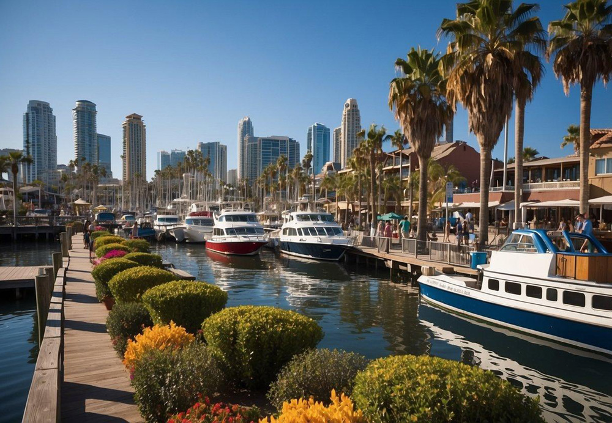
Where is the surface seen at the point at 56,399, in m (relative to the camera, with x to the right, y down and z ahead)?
(-2.93, 2.21, 4.91)

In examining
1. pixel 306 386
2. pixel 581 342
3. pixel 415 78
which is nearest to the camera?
pixel 306 386

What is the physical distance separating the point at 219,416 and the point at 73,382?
13.3 feet

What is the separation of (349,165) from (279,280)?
35017 mm

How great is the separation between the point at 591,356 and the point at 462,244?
35.3ft

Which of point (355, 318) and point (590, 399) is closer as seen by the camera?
point (590, 399)

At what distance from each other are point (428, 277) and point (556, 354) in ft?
21.4

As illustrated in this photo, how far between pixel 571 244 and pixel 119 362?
1337 cm

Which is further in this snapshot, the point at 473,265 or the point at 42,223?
the point at 42,223

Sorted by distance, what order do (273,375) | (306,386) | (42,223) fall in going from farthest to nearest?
1. (42,223)
2. (273,375)
3. (306,386)

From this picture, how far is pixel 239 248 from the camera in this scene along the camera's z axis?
36.0 meters

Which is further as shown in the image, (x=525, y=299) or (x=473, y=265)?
(x=473, y=265)

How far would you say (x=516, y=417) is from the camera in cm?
381

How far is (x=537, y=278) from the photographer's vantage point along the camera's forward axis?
1348 centimetres

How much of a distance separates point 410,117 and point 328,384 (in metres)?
25.2

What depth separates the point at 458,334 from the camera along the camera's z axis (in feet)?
47.9

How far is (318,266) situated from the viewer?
31234 mm

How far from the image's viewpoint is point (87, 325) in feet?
34.7

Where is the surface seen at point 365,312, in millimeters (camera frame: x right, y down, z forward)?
(2493, 4207, 17500)

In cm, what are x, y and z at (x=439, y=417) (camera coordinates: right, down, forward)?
(121, 187, 379)

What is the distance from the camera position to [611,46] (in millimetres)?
20094

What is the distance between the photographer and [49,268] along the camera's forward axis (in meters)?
13.8

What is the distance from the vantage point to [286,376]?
5273 mm
